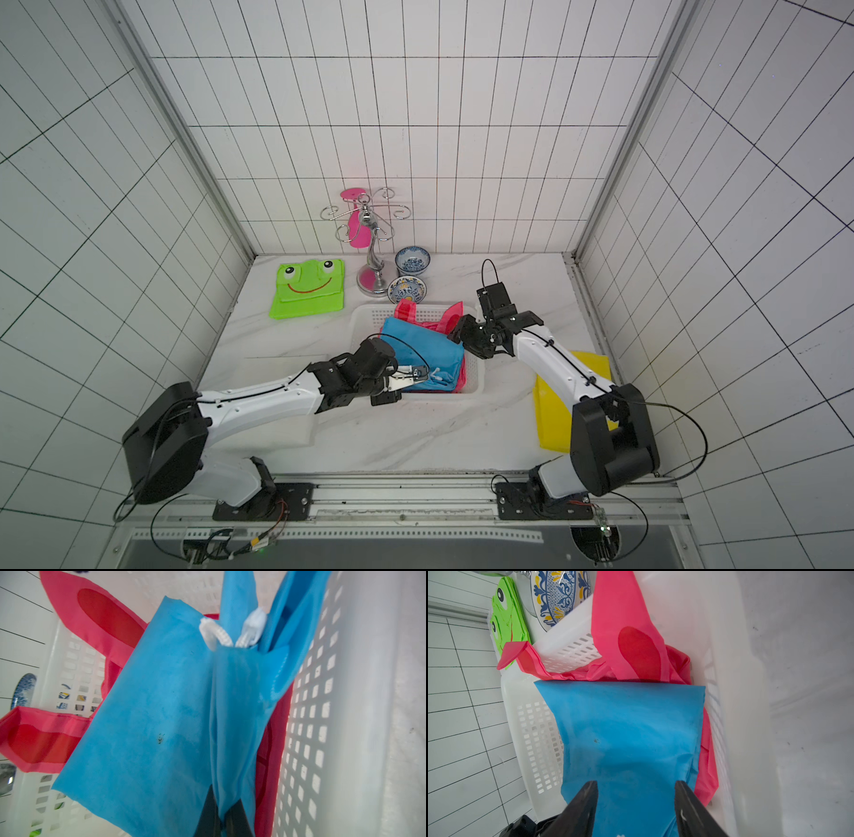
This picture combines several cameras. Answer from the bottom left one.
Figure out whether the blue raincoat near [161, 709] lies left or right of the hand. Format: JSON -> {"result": "left"}
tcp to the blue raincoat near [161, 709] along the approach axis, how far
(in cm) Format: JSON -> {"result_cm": 4.8}
